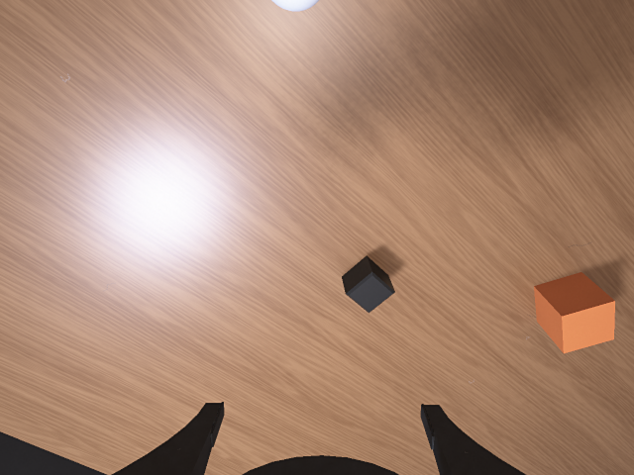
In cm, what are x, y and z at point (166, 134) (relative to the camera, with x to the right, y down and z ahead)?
(-7.7, -5.3, 21.6)

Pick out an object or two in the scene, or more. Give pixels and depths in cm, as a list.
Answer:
- block (368, 284): 24.4 cm

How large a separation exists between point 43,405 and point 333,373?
0.677ft

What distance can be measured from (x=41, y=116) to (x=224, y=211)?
10.0cm

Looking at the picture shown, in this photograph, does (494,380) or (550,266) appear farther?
(494,380)

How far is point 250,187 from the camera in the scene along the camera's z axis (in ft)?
0.764

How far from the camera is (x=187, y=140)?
0.218 metres

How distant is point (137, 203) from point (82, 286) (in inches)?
2.68

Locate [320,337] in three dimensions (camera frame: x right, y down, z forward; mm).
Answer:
(2, 69, 287)

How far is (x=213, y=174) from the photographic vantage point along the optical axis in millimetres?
228

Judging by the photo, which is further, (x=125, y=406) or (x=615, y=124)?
(x=125, y=406)

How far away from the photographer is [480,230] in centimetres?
25.7

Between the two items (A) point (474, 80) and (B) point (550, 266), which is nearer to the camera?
(A) point (474, 80)

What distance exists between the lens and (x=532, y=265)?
272 mm

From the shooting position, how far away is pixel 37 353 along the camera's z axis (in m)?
0.276

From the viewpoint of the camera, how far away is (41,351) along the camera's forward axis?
0.275m

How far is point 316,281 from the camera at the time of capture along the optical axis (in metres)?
0.265

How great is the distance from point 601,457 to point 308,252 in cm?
34.3
